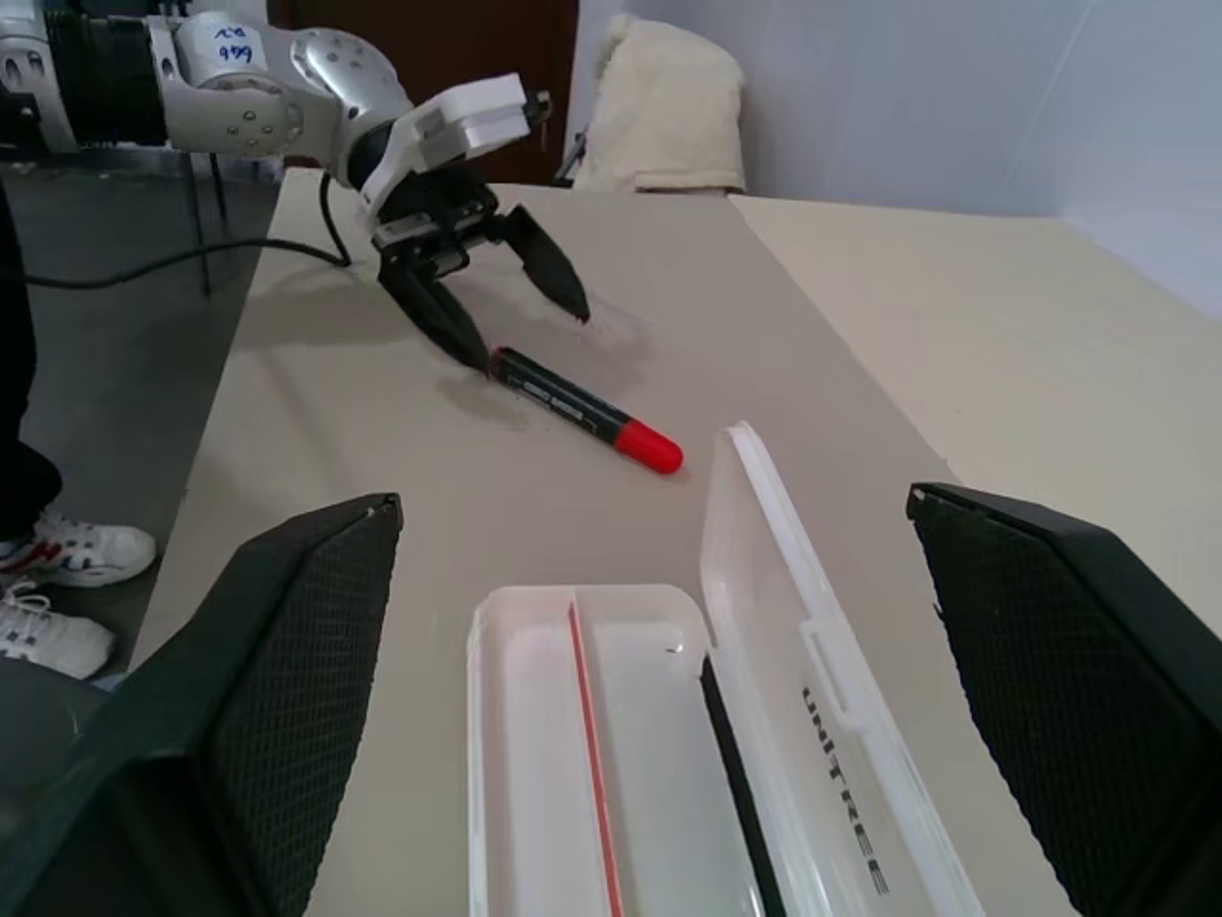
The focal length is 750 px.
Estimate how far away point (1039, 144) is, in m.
0.847
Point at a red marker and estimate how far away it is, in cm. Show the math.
Location: (516, 371)
Edge pixels: (493, 357), (680, 465)
Span in pixels = √((680 - 493)² + (465 - 357)²) = 216 px
True span ≈ 11.5 cm
Depth = focal length · true span / span in pixels = 750 · 11.5 / 216 = 39.9 cm
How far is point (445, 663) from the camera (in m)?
0.278
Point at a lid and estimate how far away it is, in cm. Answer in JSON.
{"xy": [846, 810], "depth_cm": 17.7}
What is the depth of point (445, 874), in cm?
22.1
